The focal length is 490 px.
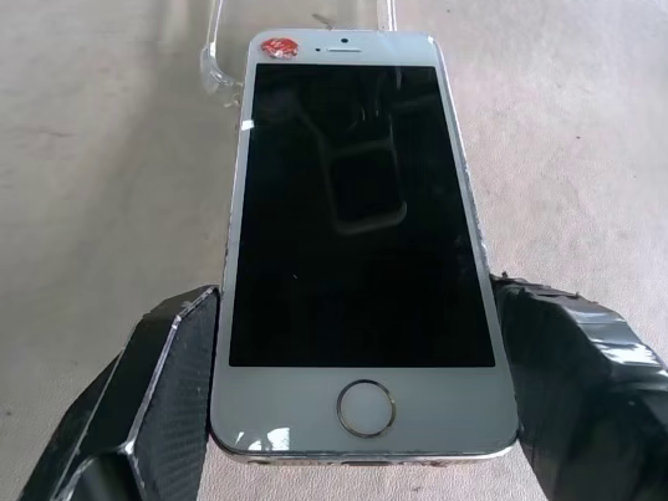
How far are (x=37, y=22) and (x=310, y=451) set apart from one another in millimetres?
151

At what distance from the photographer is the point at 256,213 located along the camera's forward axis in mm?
110

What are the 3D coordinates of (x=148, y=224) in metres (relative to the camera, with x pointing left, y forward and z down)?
(0.048, 0.125, -0.007)

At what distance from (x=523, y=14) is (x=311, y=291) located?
6.28 inches

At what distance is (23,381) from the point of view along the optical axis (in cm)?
10.3

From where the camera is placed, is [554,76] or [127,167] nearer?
[127,167]

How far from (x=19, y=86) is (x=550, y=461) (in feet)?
0.521

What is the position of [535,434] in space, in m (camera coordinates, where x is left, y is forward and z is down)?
(-0.033, 0.082, 0.031)

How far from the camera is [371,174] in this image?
0.117 m

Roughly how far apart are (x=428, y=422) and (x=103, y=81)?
13.0 centimetres

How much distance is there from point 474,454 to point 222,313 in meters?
0.052

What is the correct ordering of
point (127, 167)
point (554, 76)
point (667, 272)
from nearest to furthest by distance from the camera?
1. point (127, 167)
2. point (667, 272)
3. point (554, 76)

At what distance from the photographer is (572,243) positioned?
5.92 inches

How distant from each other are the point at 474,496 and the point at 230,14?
6.25 inches

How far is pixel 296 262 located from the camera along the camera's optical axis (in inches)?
4.03

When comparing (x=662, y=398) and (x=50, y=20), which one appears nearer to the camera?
(x=662, y=398)

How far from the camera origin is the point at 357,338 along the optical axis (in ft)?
0.307

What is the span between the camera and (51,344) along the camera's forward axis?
0.353 feet

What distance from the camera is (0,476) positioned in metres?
0.095

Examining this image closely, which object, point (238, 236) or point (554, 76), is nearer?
point (238, 236)

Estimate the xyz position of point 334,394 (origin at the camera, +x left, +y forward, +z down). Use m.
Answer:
(0.000, 0.087, 0.026)

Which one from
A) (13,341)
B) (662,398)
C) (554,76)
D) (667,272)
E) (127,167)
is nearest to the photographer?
(662,398)

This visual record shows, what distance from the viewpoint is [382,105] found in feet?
0.428
